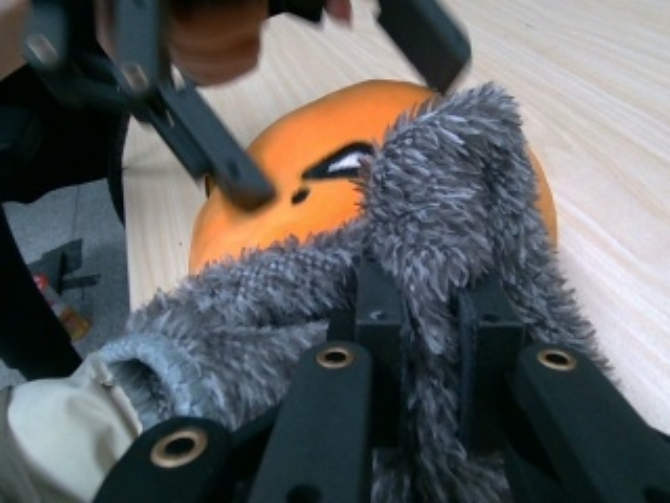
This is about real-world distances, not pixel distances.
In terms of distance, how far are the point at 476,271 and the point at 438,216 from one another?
0.042 ft

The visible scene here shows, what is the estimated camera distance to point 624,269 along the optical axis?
0.19 m

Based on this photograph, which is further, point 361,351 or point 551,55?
point 551,55

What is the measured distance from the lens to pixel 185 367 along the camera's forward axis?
0.08 meters

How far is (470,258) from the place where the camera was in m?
0.09

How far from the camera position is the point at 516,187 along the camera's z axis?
93mm

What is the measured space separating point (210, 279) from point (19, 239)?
186.7 cm

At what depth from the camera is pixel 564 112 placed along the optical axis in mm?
277

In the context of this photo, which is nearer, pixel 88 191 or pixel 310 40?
pixel 310 40

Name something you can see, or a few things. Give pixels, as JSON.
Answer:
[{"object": "ribbed grey cuff", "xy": [155, 372]}, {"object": "plush", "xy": [281, 185]}]

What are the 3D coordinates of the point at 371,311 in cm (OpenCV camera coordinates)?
(0.6, 1.0, 7.7)

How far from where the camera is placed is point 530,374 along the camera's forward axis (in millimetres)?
63

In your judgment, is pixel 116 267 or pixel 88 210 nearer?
pixel 116 267

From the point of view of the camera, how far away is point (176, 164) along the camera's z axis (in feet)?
1.10

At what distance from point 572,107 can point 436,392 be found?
267 millimetres

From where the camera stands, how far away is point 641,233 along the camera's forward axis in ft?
0.66

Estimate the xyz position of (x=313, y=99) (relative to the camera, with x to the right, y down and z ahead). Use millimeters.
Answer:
(-16, -119, 359)

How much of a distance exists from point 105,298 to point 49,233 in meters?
0.48
